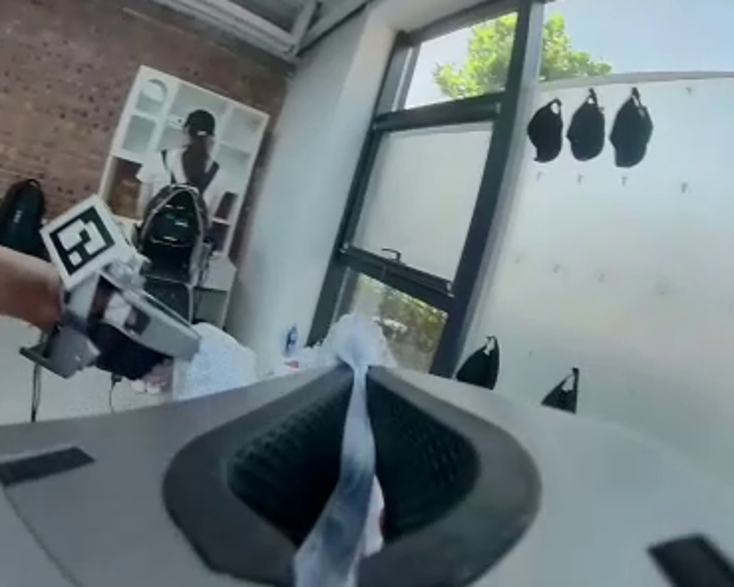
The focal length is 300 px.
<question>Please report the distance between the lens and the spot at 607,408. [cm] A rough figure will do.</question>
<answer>78 centimeters</answer>
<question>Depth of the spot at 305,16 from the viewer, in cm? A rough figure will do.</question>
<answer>168 centimeters</answer>
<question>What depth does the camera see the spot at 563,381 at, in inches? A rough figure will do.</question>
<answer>35 inches</answer>
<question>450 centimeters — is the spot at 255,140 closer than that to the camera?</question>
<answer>yes</answer>
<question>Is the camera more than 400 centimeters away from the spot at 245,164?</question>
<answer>no</answer>
